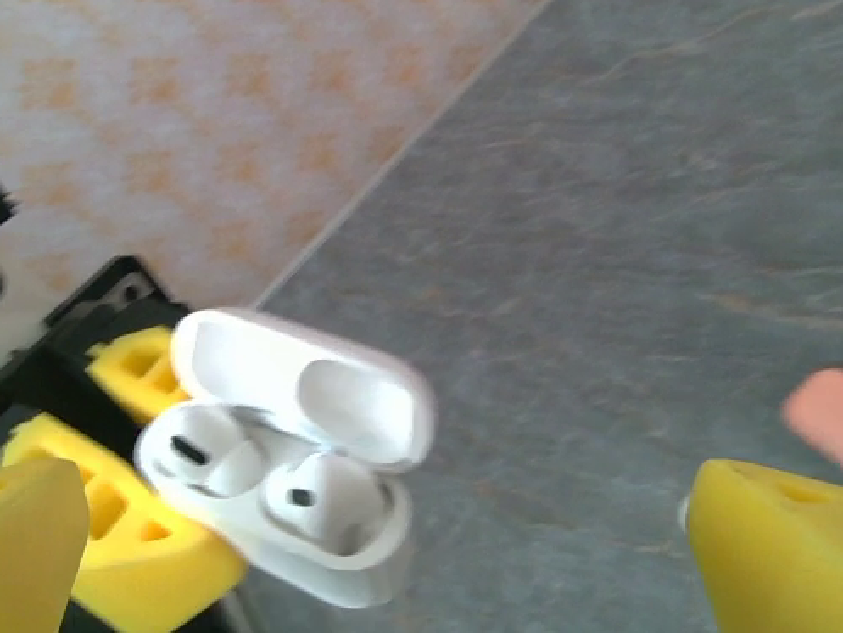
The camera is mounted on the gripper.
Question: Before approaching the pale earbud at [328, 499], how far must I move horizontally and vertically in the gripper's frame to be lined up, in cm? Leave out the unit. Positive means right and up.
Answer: (-1.1, -2.4)

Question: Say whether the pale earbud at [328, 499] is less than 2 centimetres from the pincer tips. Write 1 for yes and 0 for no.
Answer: 0

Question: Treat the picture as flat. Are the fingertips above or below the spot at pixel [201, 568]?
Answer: above

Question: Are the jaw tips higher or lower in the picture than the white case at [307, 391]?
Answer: lower

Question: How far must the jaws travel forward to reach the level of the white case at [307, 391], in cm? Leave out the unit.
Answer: 3.5

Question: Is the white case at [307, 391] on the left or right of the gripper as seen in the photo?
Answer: left

